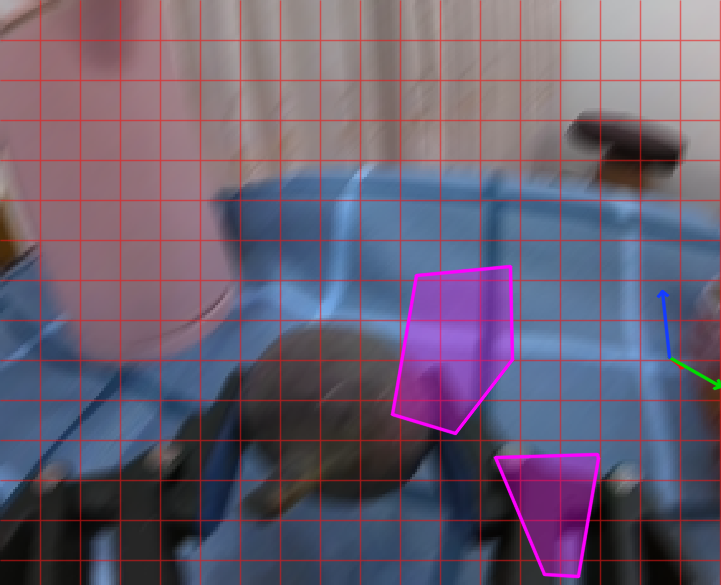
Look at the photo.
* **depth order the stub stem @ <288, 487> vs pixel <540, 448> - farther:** Pixel <540, 448>
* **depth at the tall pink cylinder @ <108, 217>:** 0.18 metres
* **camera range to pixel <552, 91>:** 1.92 metres
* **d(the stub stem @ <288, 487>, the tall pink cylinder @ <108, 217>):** 0.18 metres
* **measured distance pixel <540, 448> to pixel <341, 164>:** 1.08 metres
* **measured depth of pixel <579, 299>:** 0.23 metres
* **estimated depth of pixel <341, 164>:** 1.14 metres
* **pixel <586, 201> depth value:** 0.25 metres
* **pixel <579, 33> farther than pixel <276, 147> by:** 0.76 metres
